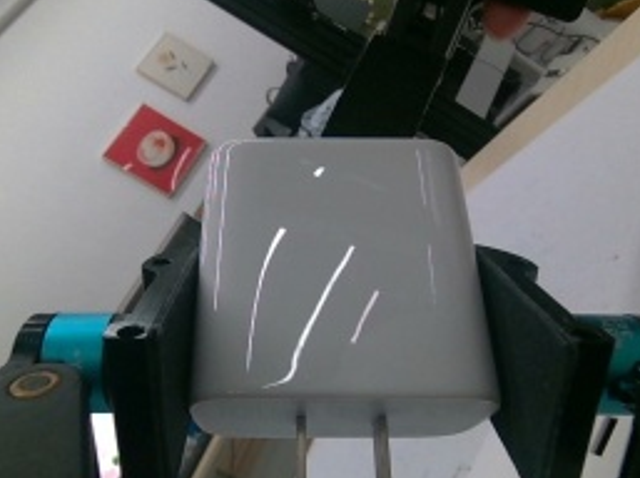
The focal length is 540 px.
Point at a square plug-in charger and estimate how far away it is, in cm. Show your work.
Location: (342, 347)
Opposite edges: (197, 332), (486, 332)
Size in the image = 486 - 197 = 289 px
Real size ≈ 4.3 cm
Distance from the camera = focal length * real size / size in the image = 540 * 4.3 / 289 = 8.0 cm
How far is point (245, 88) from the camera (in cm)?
357.2
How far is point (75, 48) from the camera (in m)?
3.356
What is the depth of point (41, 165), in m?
3.174
